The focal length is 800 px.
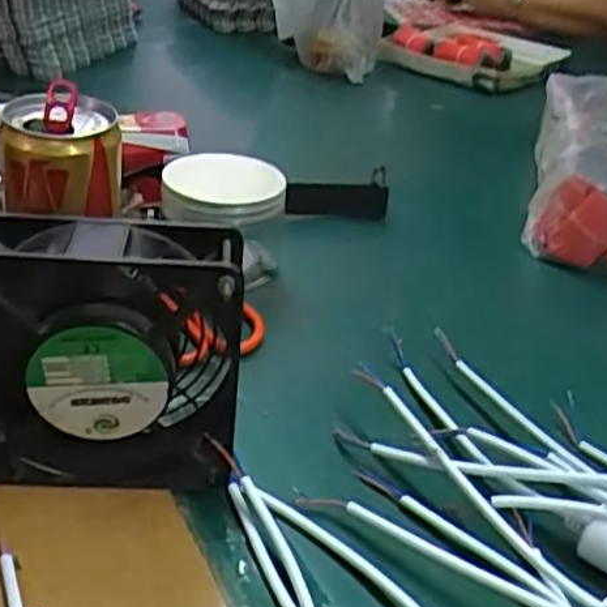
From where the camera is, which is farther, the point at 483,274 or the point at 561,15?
the point at 561,15

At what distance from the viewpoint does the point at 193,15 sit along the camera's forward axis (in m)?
1.205

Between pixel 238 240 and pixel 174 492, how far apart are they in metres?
0.120

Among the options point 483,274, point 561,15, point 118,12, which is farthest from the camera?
point 561,15

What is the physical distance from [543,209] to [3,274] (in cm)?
45.0

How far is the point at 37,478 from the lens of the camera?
14.31 inches

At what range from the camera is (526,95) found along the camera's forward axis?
100.8 cm

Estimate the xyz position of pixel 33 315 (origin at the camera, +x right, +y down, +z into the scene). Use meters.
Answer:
(-0.114, 0.005, 0.332)

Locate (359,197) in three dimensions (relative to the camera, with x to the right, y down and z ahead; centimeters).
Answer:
(4.6, -8.8, 65.9)

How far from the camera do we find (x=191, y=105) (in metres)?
0.983

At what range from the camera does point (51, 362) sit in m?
0.329

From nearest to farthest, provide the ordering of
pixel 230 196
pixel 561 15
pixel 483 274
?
pixel 230 196, pixel 483 274, pixel 561 15

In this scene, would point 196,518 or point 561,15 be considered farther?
point 561,15

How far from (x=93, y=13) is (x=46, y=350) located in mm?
739

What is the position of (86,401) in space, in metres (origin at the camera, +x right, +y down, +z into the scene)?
(-0.094, 0.042, 0.342)

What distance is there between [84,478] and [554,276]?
399 mm

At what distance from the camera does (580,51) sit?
4.485 feet

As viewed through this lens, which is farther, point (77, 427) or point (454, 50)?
point (454, 50)

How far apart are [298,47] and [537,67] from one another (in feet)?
1.035

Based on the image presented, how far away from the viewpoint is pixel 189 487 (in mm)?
369

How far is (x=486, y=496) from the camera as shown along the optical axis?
374 millimetres

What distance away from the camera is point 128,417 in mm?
347

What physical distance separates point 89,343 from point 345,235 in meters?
0.352
